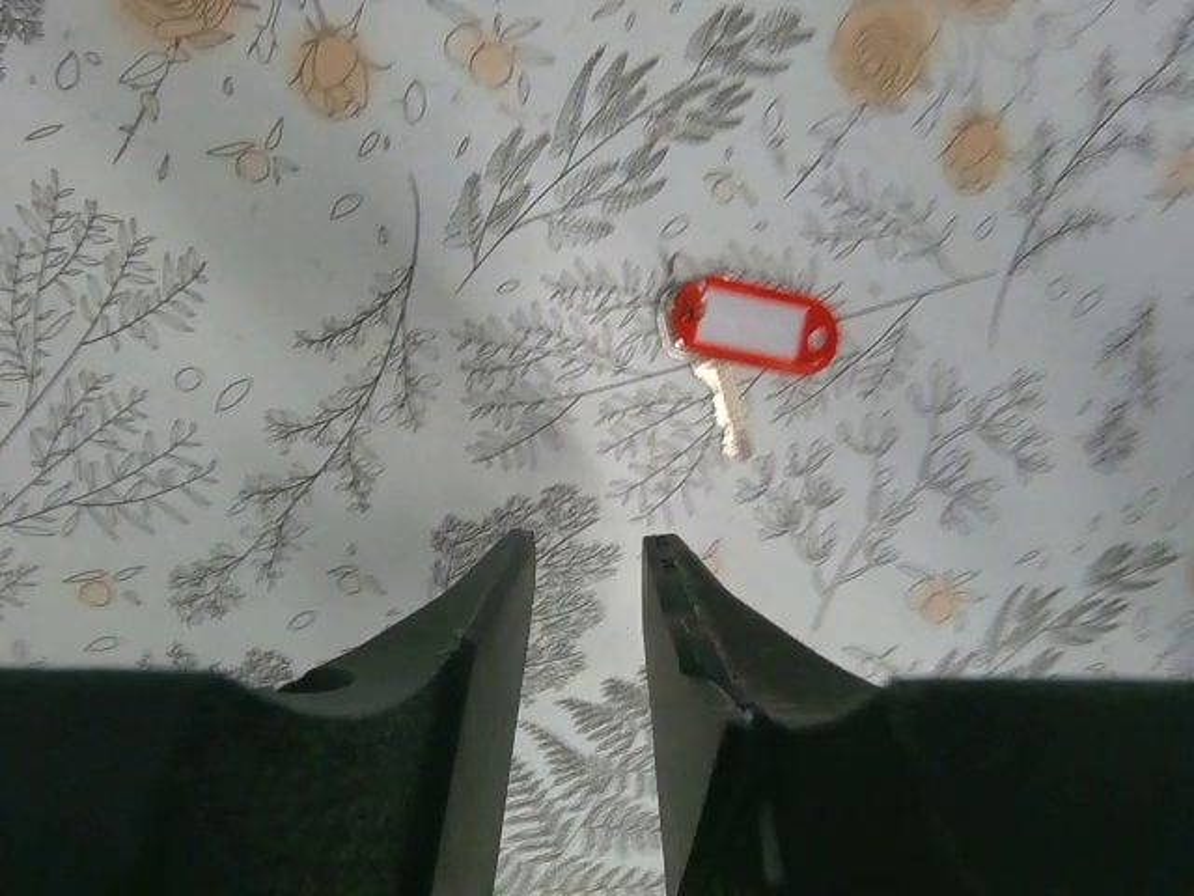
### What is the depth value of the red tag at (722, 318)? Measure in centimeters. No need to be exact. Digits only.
20

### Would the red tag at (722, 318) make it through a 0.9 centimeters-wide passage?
No.

